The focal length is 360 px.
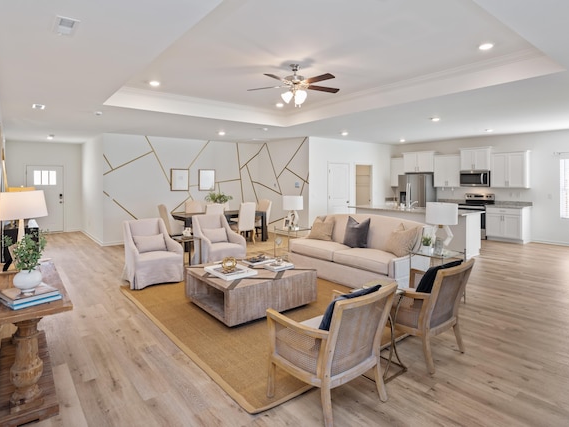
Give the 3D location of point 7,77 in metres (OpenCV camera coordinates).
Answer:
(-3.01, -1.48, 4.06)

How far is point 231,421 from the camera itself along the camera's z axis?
89.9 inches

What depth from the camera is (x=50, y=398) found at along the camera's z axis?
2.44m

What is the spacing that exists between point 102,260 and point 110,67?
4.35 metres

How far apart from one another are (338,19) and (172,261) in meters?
3.81

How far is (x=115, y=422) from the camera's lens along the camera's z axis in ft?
7.55

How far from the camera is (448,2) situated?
2944 mm

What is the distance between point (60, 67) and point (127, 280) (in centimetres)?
301

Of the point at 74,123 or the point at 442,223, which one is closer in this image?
the point at 442,223

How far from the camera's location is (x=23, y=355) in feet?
7.80

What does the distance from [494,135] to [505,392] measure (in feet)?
26.6

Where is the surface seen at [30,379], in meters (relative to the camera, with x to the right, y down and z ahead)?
(-1.62, 1.06, 2.37)

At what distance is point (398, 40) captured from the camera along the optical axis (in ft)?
12.1

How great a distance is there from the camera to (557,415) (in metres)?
2.27

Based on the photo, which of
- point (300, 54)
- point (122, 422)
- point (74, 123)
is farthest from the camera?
point (74, 123)

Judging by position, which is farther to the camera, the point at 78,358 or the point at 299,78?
the point at 299,78

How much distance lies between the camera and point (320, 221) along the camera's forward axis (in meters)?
6.02

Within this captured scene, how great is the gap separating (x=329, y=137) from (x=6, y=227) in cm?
689

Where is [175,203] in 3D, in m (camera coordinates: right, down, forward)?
(-2.81, -0.26, 9.53)

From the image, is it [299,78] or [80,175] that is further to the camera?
[80,175]

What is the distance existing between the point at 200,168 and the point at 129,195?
1977 millimetres

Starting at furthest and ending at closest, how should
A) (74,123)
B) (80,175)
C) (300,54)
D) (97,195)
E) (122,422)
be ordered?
(80,175) → (97,195) → (74,123) → (300,54) → (122,422)

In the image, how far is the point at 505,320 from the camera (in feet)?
12.5
